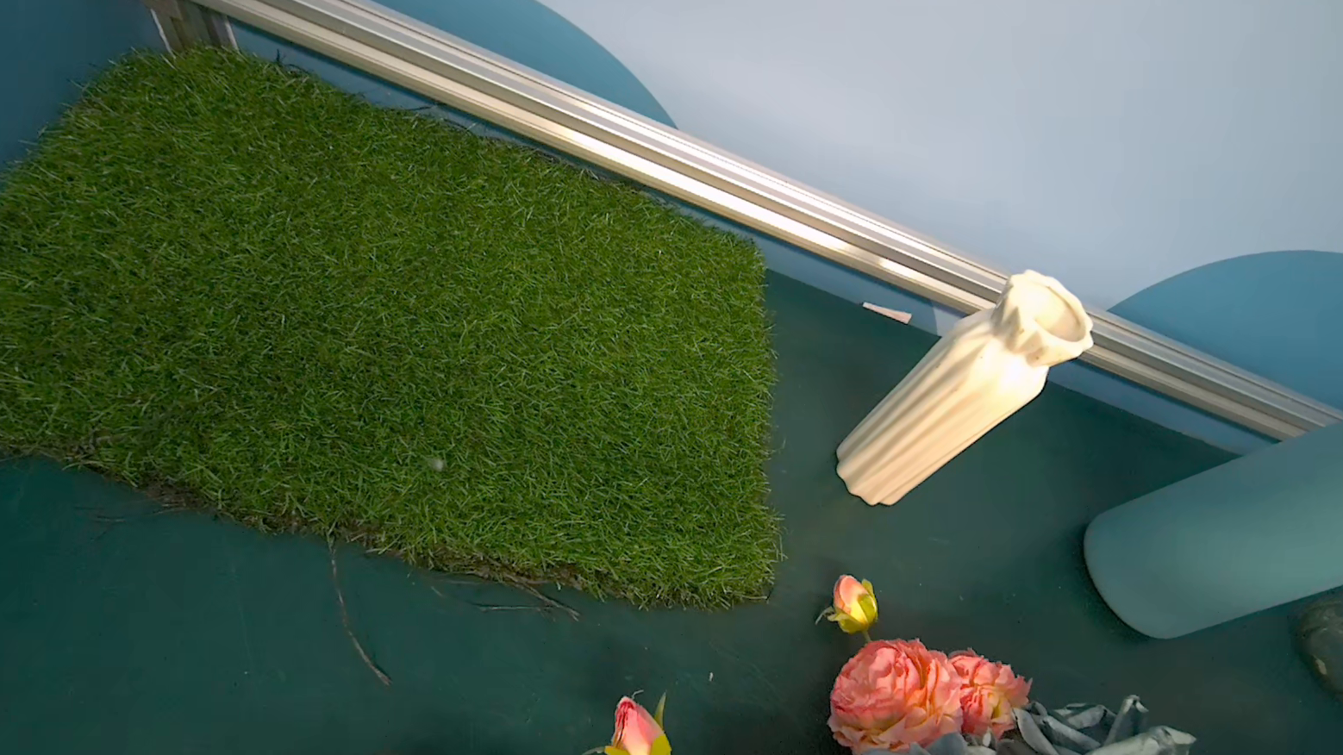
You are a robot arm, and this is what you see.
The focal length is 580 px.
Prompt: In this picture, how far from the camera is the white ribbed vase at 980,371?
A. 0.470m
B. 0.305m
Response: B

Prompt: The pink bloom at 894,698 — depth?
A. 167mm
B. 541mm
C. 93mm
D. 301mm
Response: D

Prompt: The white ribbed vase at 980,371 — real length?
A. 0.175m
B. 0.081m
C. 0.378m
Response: A

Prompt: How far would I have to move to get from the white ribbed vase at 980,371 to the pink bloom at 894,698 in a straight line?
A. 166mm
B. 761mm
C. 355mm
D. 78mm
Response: A

